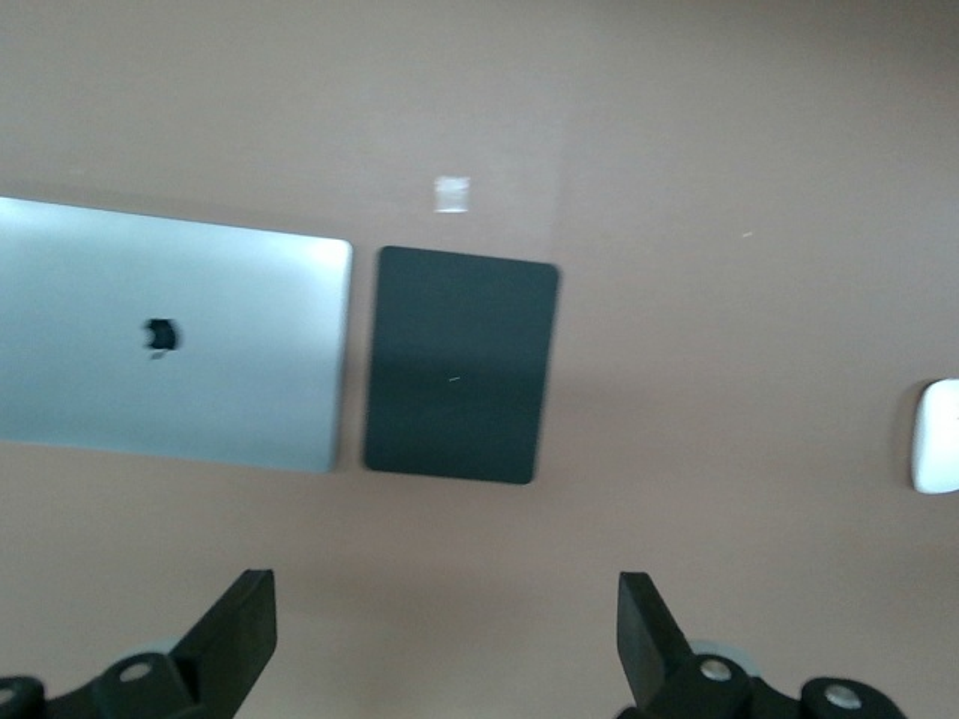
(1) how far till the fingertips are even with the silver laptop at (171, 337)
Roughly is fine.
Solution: 34 cm more.
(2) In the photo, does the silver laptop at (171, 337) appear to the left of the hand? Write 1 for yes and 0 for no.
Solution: 1
